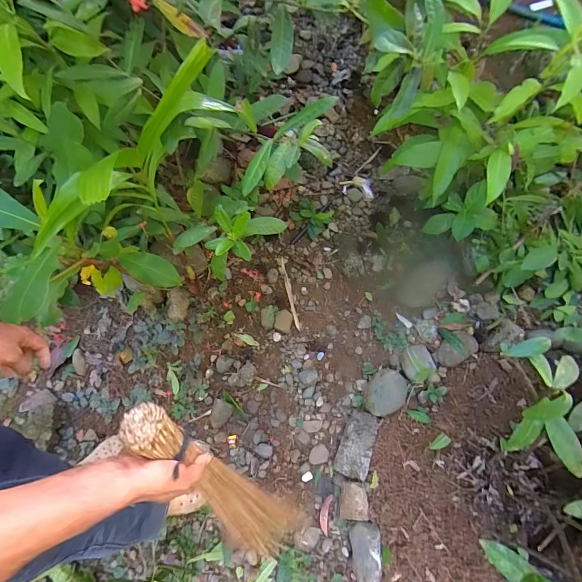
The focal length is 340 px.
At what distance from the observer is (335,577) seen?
0.781 metres

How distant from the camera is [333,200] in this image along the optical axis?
1.102 m

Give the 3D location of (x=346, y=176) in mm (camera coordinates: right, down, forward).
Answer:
(183, -375, 1122)

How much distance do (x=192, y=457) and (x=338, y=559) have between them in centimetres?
58.2

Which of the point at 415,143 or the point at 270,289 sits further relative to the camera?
the point at 270,289

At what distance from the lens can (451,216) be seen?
2.686ft

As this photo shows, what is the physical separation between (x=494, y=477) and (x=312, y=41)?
1468 mm

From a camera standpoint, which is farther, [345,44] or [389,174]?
[345,44]

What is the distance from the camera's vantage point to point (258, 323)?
3.381ft

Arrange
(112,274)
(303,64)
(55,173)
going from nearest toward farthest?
(55,173) < (112,274) < (303,64)

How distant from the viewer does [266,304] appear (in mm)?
1039

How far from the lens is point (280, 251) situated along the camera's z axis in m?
1.072

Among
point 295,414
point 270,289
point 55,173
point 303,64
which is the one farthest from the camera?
point 303,64

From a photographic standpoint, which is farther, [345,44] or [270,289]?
[345,44]

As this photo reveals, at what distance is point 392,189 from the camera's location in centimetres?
109.5

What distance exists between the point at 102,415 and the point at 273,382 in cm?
52.9

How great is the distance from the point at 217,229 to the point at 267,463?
0.634 metres

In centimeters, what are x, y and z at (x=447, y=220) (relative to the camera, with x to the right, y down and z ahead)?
(37.8, -17.2, 82.5)

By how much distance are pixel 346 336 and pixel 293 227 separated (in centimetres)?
38.2

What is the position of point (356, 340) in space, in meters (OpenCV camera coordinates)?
(0.193, 0.146, 1.003)

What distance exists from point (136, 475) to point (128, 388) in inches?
27.21

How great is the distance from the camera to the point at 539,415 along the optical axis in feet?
1.350

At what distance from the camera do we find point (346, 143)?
45.81 inches
